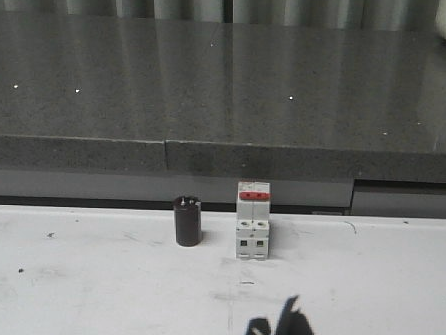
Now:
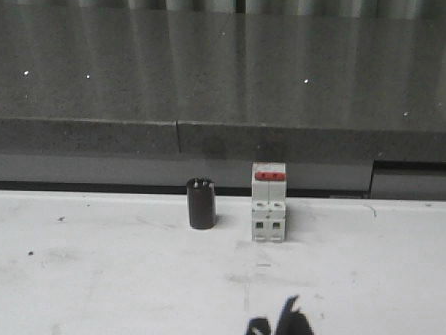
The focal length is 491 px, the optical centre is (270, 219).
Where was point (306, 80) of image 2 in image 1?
[291, 96]
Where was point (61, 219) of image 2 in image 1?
[50, 235]
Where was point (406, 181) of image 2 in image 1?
[386, 198]
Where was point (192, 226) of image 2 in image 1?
[178, 243]
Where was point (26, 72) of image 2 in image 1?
[15, 86]
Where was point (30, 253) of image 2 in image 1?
[20, 270]
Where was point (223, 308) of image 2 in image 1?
[208, 326]
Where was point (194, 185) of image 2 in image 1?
[181, 203]
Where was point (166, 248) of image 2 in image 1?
[153, 265]
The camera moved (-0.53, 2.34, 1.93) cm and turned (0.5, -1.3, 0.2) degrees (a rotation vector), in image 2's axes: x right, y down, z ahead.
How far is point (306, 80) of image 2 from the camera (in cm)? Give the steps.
In image 1: (291, 96)
Lens distortion: small
Corrected for the turn = (291, 96) rotated by (-0.5, 1.3, -0.2) degrees = (302, 100)
Parallax in y = 100 - 80 = 20 px
Pixels from centre = 100 - 219 = -119 px
Depth = (focal length · move down - pixels from centre · move ahead) / parallax = (491 · 2.34 - (-119) · 1.93) / 20 = (1148.94 - (-229.67)) / 20 = 1378.61 / 20 = 68.9 cm
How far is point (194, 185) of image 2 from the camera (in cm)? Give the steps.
In image 1: (181, 203)
Lens distortion: small
Corrected for the turn = (181, 203) rotated by (-0.5, 1.3, -0.2) degrees = (192, 208)
Parallax in y = 208 - 185 = 23 px
Pixels from centre = 208 - 219 = -11 px
Depth = (focal length · move down - pixels from centre · move ahead) / parallax = (491 · 2.34 - (-11) · 1.93) / 23 = (1148.94 - (-21.23)) / 23 = 1170.17 / 23 = 50.9 cm
